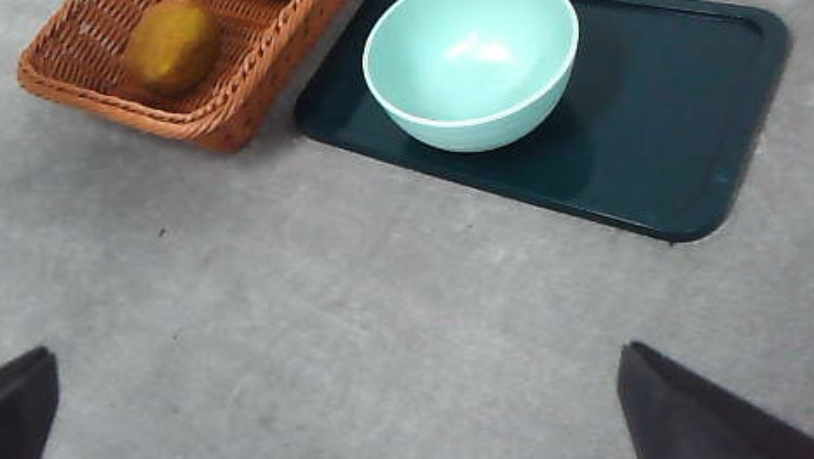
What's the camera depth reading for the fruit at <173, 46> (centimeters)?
53.1 centimeters.
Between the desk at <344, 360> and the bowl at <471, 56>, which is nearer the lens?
The desk.
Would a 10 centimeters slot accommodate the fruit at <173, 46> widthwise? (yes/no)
Yes.
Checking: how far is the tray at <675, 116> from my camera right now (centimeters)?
43.7 centimeters.
